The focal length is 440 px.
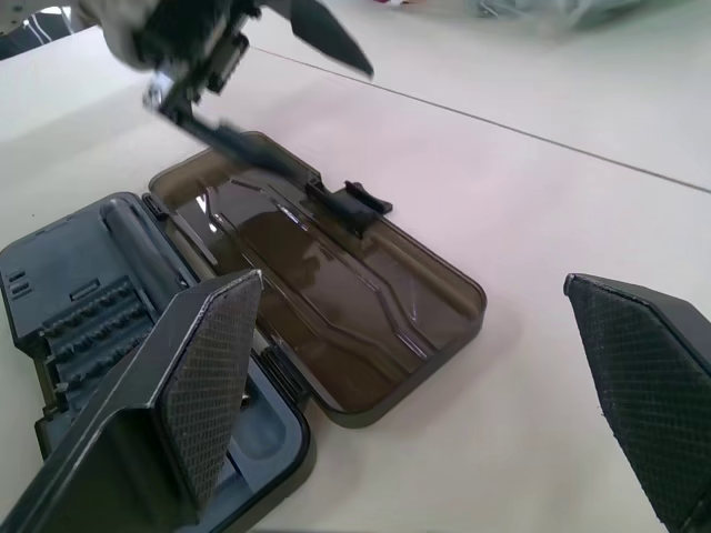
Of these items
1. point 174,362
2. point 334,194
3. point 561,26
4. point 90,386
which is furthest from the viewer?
point 561,26

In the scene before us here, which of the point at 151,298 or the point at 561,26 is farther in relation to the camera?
the point at 561,26

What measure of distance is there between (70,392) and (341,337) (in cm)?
11.3

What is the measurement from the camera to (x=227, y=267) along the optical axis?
22.9 cm

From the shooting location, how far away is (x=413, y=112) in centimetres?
30.9

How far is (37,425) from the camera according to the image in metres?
0.171

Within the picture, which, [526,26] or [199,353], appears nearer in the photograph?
[199,353]

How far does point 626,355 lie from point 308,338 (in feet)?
0.420

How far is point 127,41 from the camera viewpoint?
0.650 ft

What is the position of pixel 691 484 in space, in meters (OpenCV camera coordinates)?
(0.049, 0.032, 0.063)

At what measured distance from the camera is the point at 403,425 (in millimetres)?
157

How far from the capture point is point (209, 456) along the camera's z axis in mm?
70

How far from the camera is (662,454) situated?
6.9 centimetres

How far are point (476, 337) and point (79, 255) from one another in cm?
20.7

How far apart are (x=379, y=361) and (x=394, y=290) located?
36 mm

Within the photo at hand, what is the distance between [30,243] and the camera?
0.806 ft

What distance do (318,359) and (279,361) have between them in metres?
0.016

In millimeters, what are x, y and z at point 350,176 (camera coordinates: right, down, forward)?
(0, -55, 267)

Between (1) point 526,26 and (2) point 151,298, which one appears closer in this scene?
(2) point 151,298

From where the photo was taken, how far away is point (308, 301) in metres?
0.201

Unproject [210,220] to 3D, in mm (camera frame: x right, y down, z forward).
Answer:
(-81, -27, 256)

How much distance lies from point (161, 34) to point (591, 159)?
0.231m

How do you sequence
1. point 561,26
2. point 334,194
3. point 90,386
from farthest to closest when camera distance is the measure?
1. point 561,26
2. point 334,194
3. point 90,386
